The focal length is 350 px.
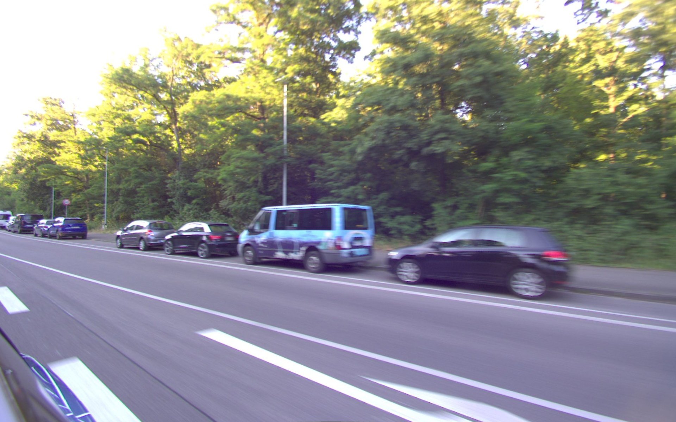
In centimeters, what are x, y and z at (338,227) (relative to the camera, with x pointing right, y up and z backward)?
(17, -48, -971)

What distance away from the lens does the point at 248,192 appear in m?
21.9

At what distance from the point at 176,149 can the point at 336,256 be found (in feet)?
102

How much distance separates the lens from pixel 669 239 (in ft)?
35.2

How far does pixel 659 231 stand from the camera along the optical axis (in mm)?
11300

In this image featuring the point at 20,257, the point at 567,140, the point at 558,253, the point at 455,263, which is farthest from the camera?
the point at 567,140

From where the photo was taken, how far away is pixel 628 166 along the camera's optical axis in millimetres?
12059

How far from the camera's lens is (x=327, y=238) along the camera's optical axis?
388 inches

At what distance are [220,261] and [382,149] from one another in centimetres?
837

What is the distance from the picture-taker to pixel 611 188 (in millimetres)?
11894

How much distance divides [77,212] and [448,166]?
5491cm

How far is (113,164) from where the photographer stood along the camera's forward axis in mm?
37220

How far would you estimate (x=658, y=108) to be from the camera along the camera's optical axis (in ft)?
41.6

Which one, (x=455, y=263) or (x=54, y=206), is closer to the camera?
(x=455, y=263)

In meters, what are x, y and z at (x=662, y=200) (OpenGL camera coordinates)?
(10.33, 0.28, -11.02)

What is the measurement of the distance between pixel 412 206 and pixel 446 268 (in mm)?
11381

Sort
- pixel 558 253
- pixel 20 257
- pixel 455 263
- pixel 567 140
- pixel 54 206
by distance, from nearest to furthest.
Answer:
pixel 558 253
pixel 455 263
pixel 20 257
pixel 567 140
pixel 54 206

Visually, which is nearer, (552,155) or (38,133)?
(552,155)

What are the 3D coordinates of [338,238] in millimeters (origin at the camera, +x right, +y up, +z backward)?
(170, -769, -9716)

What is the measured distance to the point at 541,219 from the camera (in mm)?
13454

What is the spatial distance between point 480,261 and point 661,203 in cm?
805

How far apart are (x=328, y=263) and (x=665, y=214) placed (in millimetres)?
10441
